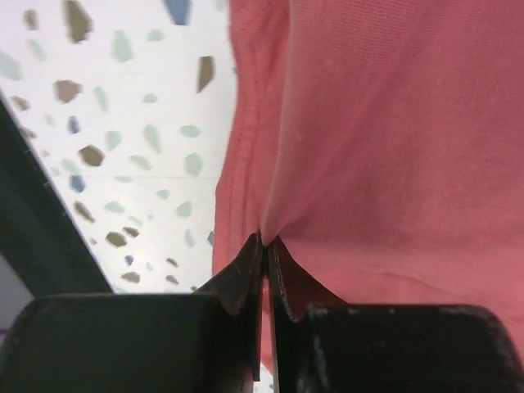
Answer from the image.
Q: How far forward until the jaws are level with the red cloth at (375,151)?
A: About 2.7 centimetres
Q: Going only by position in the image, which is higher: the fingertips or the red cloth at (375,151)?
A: The red cloth at (375,151)
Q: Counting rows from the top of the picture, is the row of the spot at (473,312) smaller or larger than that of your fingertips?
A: Larger
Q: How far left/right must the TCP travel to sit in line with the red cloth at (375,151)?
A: Right: 4.9 centimetres
